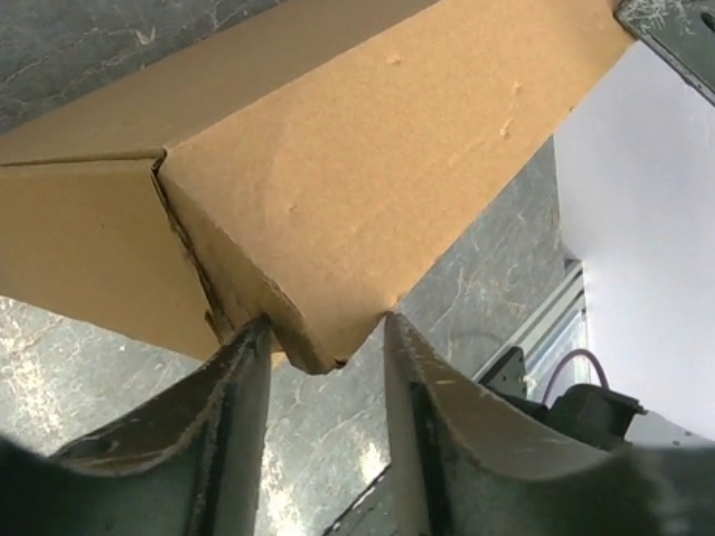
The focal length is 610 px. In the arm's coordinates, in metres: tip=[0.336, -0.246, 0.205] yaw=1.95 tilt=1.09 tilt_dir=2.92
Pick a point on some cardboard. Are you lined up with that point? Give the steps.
Cardboard: at (286, 170)
Going straight down, the gripper lands at: (323, 328)
Gap right in the image: about -0.005 m
Gap up in the image: about 0.039 m
Image right, in the arm's axes = (cos(yaw), sin(yaw)) = (cos(1.95), sin(1.95)) = (-0.370, 0.929)
Image up, in the arm's axes = (-sin(yaw), cos(yaw)) = (-0.929, -0.370)
Move = gap right * image right + gap up * image up = -0.005 * (-0.370, 0.929) + 0.039 * (-0.929, -0.370) = (-0.034, -0.019) m
Target = tip + move = (0.336, -0.246) + (-0.034, -0.019) = (0.302, -0.265) m
Distance to move = sqrt((-0.034)^2 + (-0.019)^2) = 0.039 m
Lined up (within 0.02 m)? 0.039 >= 0.02, so no
